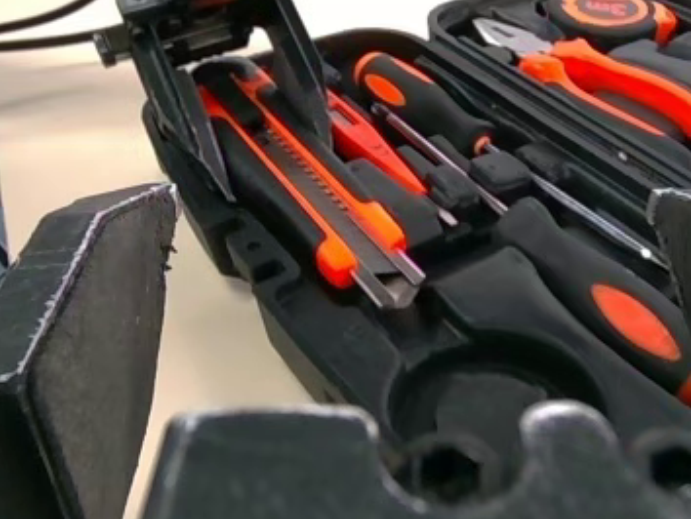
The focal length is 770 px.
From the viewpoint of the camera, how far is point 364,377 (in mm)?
218

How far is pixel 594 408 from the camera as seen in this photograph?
0.209 metres

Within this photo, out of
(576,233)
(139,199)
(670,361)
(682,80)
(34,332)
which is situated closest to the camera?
(34,332)

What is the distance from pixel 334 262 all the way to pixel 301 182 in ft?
0.132

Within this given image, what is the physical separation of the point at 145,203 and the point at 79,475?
0.121 ft

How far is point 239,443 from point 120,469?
3.3cm

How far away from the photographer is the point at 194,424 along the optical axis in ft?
0.171

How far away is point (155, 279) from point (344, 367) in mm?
129

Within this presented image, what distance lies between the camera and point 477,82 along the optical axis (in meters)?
0.330

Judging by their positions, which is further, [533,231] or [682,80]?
[682,80]

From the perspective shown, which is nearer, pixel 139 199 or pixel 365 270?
pixel 139 199

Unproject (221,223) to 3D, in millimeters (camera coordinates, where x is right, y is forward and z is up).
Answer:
(-41, 259, 13)

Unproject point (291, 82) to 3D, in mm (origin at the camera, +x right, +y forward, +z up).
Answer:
(-20, 291, 68)

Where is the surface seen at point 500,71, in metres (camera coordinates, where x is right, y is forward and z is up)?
(0.068, 0.332, 0.084)

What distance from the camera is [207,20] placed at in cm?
28.6

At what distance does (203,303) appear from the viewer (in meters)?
0.271

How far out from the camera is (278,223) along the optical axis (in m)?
0.253

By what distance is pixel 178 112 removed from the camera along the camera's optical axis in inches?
10.75

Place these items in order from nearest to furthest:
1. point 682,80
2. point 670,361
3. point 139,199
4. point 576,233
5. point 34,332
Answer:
1. point 34,332
2. point 139,199
3. point 670,361
4. point 576,233
5. point 682,80

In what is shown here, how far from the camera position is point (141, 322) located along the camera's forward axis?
8.9 cm

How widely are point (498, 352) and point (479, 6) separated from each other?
23.8 centimetres
